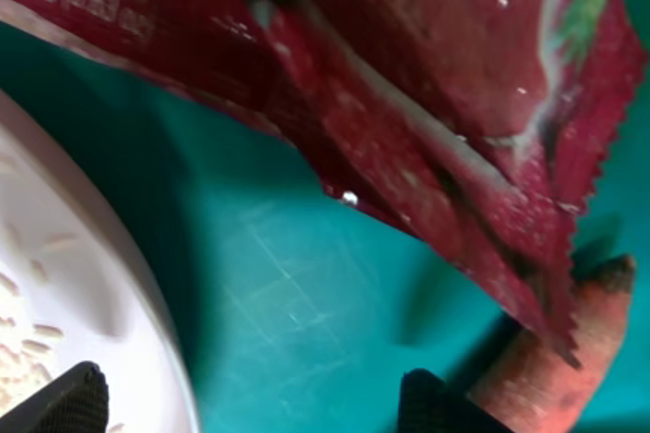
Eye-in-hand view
Q: How far above or below the gripper's pointing line is the red wrapper near (x=436, y=61) in the wrist camera image (cm)? Reply in plain English.
A: Target offset 6.3 centimeters up.
Q: Sideways, where's the carrot compared to the fingertips (cm)? Reply in plain English.
A: Probably 5.3 centimeters right.
Q: If the gripper were to line up with the red wrapper near (x=436, y=61), would it shift left or right? Reply in plain English.
A: Right, as far as I can tell.
Q: What's the camera depth reading for the red wrapper near (x=436, y=61) (cm)? Reply in plain English.
A: I'd say 5.9 centimeters.
